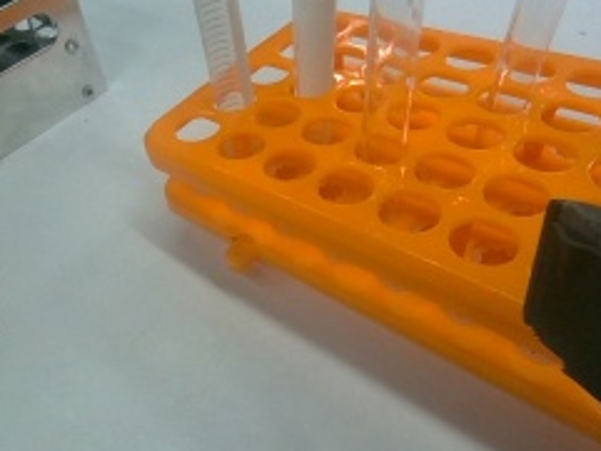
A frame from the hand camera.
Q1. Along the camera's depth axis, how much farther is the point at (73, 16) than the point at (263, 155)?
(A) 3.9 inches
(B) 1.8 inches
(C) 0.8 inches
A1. (A) 3.9 inches

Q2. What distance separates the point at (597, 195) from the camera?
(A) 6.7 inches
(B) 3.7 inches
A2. (A) 6.7 inches

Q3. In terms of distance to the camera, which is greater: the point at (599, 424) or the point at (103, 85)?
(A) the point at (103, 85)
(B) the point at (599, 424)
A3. (A) the point at (103, 85)

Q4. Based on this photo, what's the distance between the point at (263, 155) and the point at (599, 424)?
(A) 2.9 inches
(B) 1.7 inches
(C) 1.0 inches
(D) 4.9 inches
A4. (D) 4.9 inches

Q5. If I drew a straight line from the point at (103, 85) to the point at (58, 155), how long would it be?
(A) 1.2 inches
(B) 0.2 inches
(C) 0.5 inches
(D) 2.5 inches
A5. (D) 2.5 inches

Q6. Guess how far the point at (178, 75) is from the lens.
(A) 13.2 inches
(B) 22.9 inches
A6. (A) 13.2 inches

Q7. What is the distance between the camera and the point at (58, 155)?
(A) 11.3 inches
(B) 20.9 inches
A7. (A) 11.3 inches

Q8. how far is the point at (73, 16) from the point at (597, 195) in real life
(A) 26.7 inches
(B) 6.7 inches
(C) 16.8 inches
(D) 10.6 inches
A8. (D) 10.6 inches

